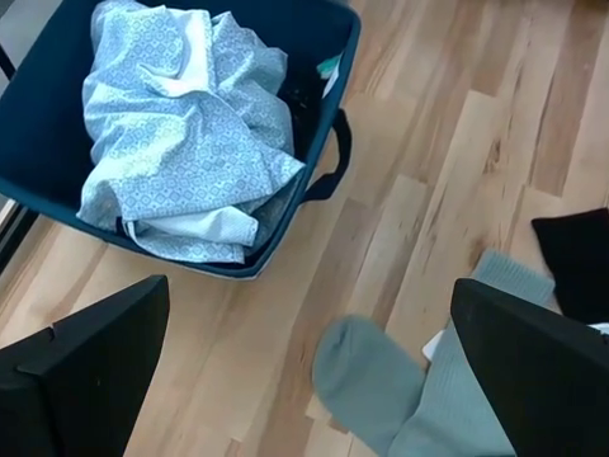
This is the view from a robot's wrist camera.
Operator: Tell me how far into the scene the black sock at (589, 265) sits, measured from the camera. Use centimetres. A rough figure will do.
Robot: 45 centimetres
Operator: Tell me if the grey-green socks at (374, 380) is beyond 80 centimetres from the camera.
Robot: no
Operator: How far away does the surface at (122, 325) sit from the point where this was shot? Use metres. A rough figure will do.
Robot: 0.08 metres
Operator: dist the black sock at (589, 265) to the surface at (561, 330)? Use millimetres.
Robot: 453 millimetres
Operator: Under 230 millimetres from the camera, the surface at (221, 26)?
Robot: no
